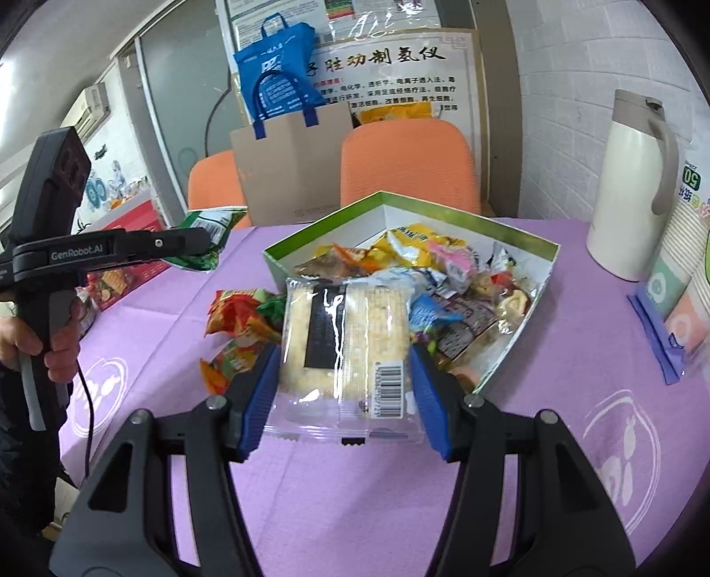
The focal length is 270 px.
Quick one: depth of pixel <223, 316> in cm? Answer in JSON.
=> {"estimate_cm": 28.7}
Depth comparison between pixel <148, 168> and pixel <424, 448>: which is farther? Answer in JSON.
=> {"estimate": "pixel <148, 168>"}
From the camera's point of view, is pixel <384, 487> more than 40 cm away? Answer in JSON.
=> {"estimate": false}
In this image, is pixel <349, 408> over 4.8 cm away from the camera? Answer in JSON.
=> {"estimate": true}
Next: pixel <315, 169> or pixel <406, 244>, which is closer to the camera? Answer in JSON.
=> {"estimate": "pixel <406, 244>"}
